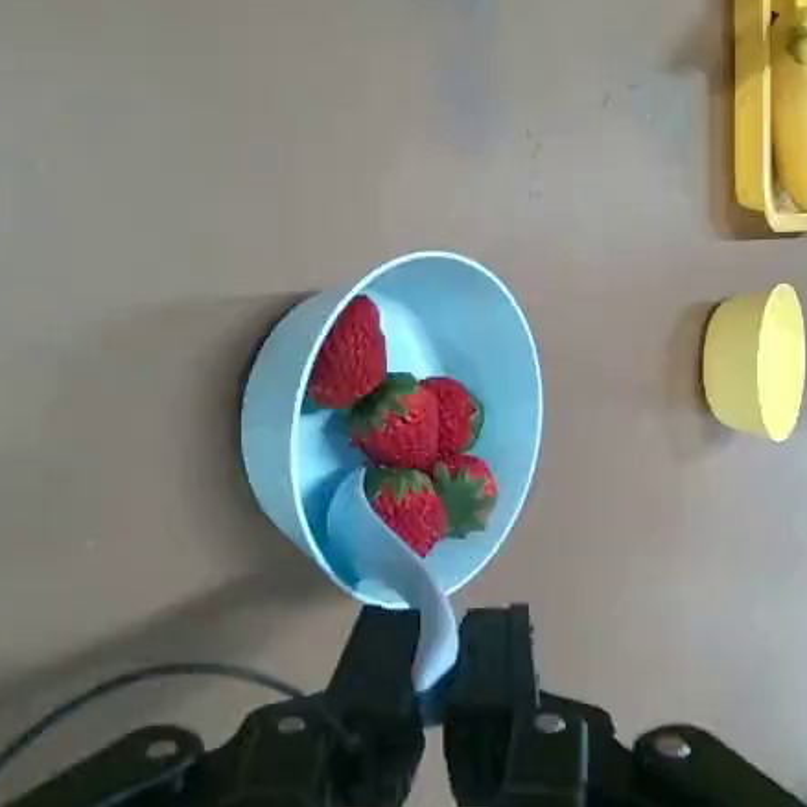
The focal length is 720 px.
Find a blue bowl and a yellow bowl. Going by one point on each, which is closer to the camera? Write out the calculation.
Blue bowl: at (489, 358), depth ~ 28.3 cm
Yellow bowl: at (756, 362), depth ~ 48.7 cm
Comparison: 28.3 < 48.7
Closer to the camera: blue bowl
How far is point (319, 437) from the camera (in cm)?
25.0
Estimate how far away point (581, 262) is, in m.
0.392
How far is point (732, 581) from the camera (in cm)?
61.7
